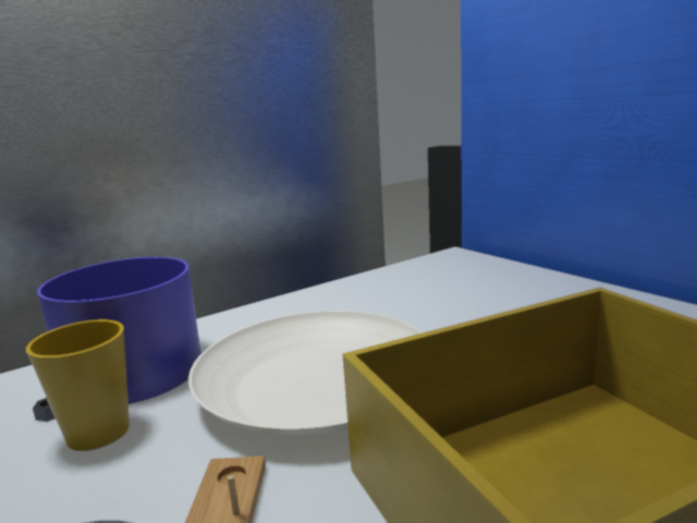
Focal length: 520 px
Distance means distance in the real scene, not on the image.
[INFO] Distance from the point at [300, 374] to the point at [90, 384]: 20.6 cm
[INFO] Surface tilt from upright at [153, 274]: 0 deg
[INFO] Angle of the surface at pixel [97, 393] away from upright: 7 deg
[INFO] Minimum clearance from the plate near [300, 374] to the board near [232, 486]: 1.8 cm
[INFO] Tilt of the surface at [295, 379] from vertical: 90 deg
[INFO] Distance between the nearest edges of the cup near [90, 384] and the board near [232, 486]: 10.7 cm
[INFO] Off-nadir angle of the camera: 74 deg
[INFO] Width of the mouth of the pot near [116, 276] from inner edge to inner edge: 14.6 cm
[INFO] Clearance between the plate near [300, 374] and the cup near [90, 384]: 5.5 cm
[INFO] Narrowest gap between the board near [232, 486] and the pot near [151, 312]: 14.9 cm
